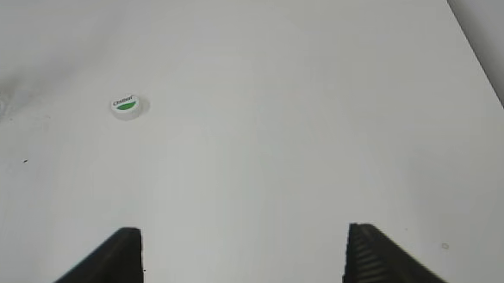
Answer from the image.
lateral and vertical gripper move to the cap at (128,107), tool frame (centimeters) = 12 to the left, 5 down
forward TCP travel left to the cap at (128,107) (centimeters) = 34
